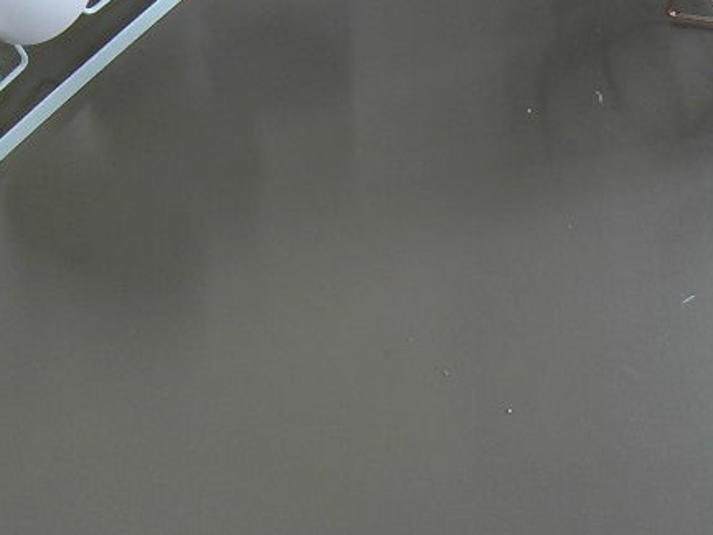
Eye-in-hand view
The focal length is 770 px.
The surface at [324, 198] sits 46.0 cm from the camera.
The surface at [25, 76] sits 47.8 cm from the camera.
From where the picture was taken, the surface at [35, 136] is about 47.0 cm away.
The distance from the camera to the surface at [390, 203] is 45.8 cm.
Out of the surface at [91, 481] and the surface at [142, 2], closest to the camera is the surface at [91, 481].
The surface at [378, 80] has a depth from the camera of 47.7 cm.
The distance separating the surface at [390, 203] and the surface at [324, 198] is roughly 3.9 cm.
